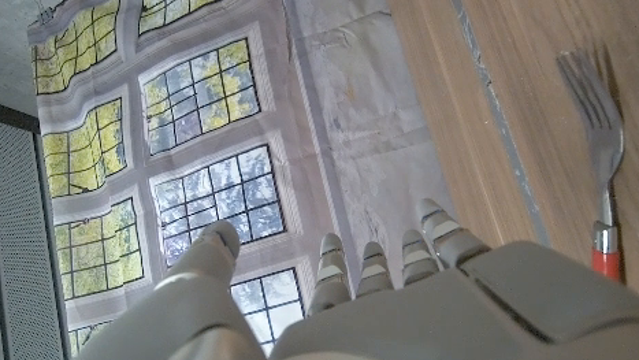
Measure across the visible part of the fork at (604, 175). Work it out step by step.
Physical size ≈ 12.1 cm
Endpoints: (582, 50), (621, 271)
Size in pixels = sqrt((621 - 582)^2 + (271 - 50)^2) = 224 px
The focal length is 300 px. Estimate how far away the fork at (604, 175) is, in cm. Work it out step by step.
Depth = focal length * physical size / size in pixels = 300 * 12.1 / 224 = 16.2 cm
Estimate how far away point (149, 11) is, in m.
0.726
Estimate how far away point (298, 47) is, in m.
0.611
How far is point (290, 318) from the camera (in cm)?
55.5
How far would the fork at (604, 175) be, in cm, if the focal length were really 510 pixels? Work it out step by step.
Depth = focal length * physical size / size in pixels = 510 * 12.1 / 224 = 27.5 cm
